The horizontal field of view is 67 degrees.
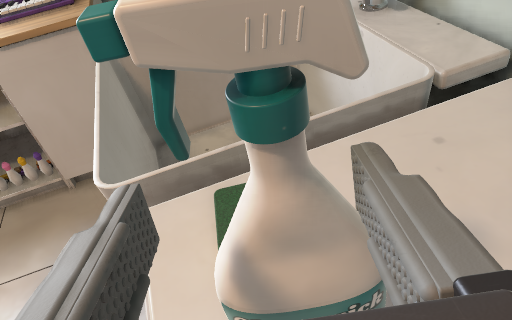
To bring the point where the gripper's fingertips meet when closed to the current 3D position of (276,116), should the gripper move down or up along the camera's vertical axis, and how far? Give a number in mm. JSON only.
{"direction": "up", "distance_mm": 30}

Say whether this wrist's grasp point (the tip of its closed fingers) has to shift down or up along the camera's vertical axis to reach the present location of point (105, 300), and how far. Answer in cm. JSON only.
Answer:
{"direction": "down", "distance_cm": 2.5}

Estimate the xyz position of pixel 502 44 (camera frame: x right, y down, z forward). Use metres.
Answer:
(0.366, -0.172, 0.572)

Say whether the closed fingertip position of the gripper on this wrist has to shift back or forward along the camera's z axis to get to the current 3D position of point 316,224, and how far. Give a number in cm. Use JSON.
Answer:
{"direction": "forward", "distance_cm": 3.1}

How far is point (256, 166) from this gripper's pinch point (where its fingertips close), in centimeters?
2.1

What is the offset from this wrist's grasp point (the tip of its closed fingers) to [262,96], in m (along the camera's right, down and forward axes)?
(0.005, -0.038, -0.007)

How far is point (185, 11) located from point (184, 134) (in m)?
0.06

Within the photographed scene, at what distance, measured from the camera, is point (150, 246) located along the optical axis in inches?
5.86

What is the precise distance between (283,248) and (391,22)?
60.8 centimetres

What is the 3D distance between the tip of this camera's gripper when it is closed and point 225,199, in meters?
0.24

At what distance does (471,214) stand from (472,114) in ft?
0.54

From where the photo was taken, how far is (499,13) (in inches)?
21.99

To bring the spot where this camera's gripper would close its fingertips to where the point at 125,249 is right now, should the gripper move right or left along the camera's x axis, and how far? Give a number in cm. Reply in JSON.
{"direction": "left", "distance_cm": 4.1}

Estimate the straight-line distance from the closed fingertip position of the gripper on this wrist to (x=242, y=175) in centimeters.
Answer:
30.5

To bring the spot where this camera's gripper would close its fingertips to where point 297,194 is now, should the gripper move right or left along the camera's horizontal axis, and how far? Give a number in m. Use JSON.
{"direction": "right", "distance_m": 0.021}

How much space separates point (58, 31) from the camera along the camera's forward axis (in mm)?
1459

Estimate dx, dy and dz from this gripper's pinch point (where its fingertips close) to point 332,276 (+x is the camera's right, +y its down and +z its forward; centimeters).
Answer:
(4.3, 4.8, 5.1)

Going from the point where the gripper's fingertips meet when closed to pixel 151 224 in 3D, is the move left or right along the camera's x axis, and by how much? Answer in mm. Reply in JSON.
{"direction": "left", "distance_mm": 39}

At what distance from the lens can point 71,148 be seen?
1.75m

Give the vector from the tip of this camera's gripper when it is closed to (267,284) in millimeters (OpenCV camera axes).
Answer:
(8, 52, 52)
